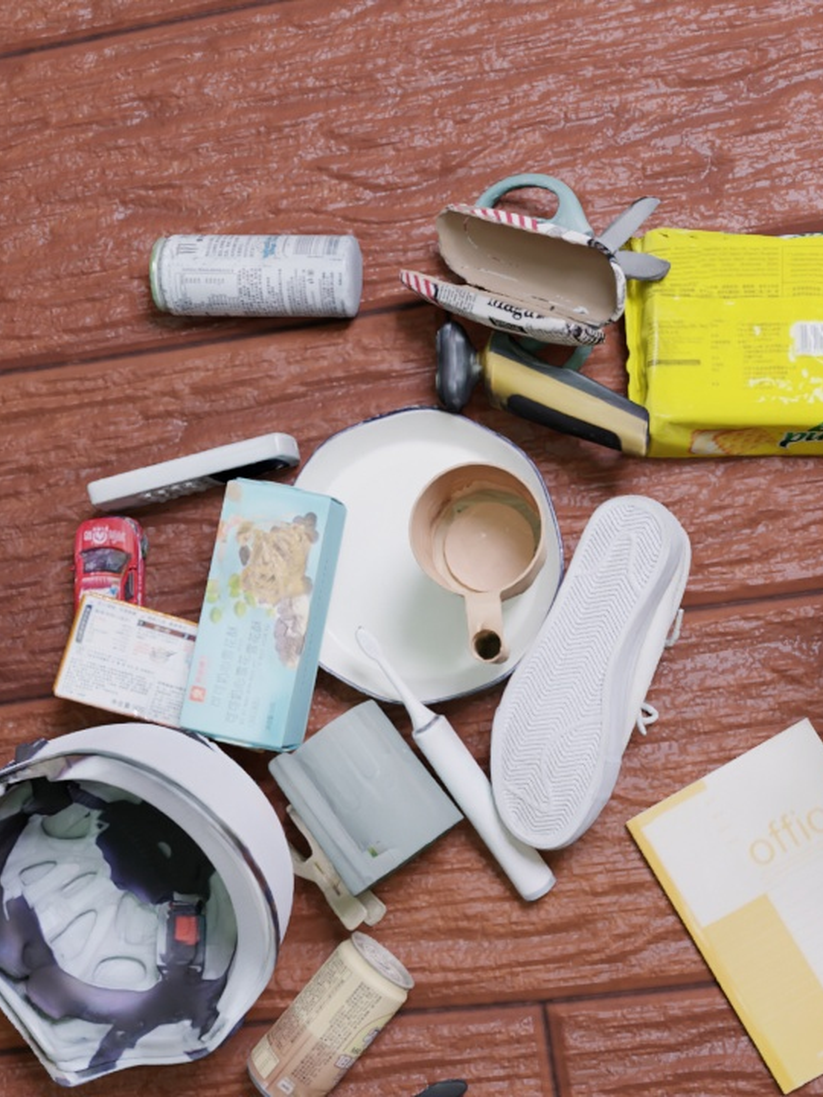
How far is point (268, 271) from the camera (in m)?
0.983
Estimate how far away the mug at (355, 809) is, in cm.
93.3
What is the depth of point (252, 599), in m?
0.917
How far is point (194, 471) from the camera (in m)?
0.992
